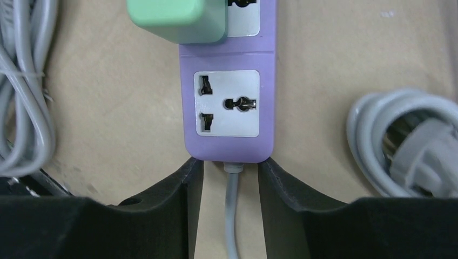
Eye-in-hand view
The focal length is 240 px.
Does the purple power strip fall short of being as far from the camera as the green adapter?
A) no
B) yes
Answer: A)
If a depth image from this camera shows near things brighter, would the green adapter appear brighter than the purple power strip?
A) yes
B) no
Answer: A)
